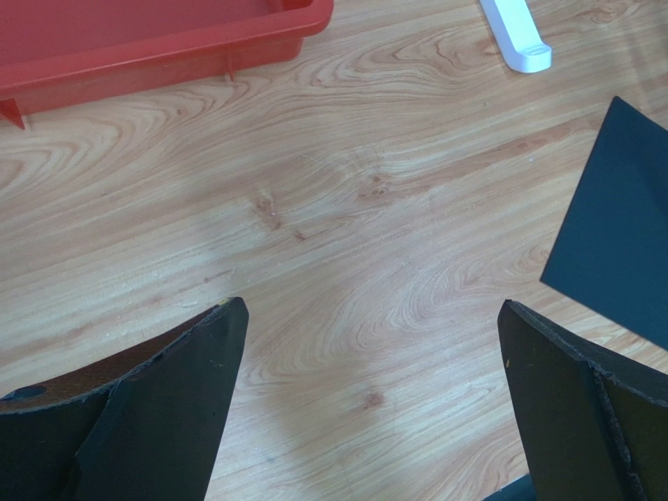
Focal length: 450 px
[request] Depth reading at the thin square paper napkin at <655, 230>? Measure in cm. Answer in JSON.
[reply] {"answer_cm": 40.6}
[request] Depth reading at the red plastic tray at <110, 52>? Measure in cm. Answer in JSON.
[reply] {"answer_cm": 27.5}
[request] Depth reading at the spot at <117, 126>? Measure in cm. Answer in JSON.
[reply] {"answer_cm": 34.6}
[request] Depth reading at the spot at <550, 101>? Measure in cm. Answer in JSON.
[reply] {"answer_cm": 40.1}
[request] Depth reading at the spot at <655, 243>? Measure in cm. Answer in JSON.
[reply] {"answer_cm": 40.5}
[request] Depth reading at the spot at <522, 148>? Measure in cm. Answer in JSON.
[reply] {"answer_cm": 39.3}
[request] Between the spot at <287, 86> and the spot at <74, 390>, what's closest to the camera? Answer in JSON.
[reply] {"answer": "spot at <74, 390>"}
